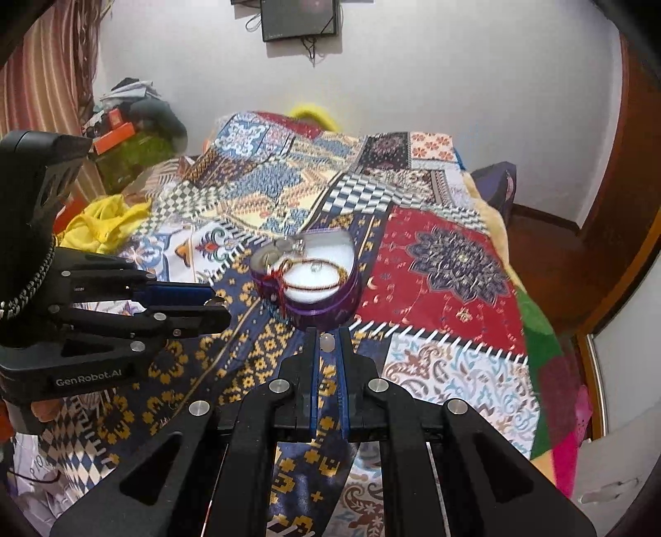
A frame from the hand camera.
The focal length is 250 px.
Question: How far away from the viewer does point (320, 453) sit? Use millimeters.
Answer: 125mm or so.

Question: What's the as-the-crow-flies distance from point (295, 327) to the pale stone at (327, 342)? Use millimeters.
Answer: Looks like 84mm.

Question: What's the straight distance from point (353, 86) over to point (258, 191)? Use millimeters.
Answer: Estimated: 1156mm.

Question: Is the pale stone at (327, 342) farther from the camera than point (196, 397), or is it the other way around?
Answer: Looks like point (196, 397).

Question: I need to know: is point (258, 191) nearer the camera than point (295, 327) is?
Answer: no

